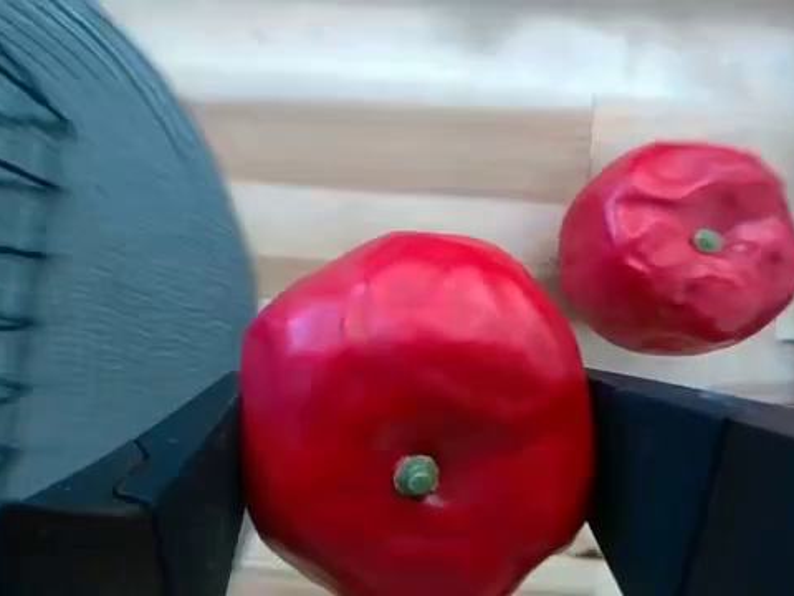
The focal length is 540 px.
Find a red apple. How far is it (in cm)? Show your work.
Position in the image: (416, 439)
Edge pixels: (243, 413), (591, 413)
Apparent size = 591 - 243 = 348 px
Actual size ~ 5.6 cm
Depth = focal length * actual size / apparent size = 540 * 5.6 / 348 = 8.7 cm
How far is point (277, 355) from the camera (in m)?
0.084
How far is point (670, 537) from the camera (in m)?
0.068
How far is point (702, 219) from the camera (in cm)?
15.2
